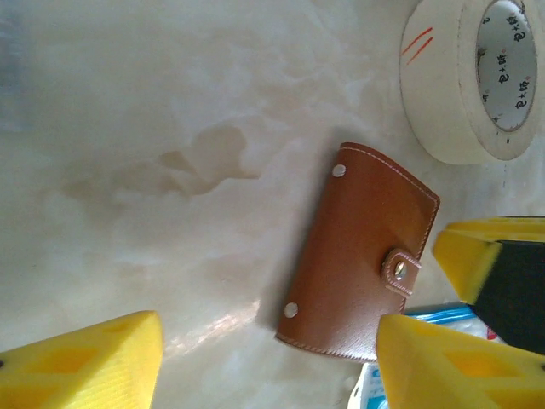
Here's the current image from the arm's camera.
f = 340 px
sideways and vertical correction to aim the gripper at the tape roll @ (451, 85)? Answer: Roughly 10.0cm right and 5.2cm up.
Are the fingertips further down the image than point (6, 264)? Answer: Yes.
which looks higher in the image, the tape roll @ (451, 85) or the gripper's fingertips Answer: In the image, the tape roll @ (451, 85) appears higher than the gripper's fingertips.
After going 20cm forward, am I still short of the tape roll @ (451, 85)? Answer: No.
